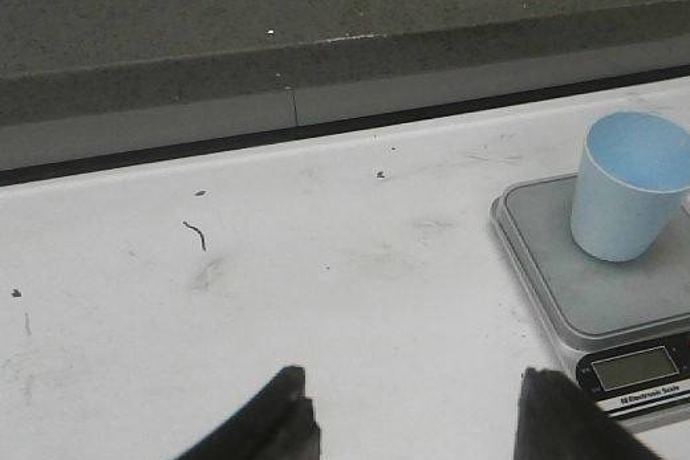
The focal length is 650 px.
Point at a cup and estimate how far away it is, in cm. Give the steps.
Pixel: (641, 167)
Opposite edges: (580, 246), (668, 120)
Size in the image = √((668 − 580)² + (246 − 120)²) = 154 px
Physical size ≈ 10.0 cm
Distance = focal length × physical size ÷ size in the image = 650 × 10.0 ÷ 154 = 42.2 cm
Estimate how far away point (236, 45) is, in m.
0.489
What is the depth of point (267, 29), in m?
0.505
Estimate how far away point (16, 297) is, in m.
0.451
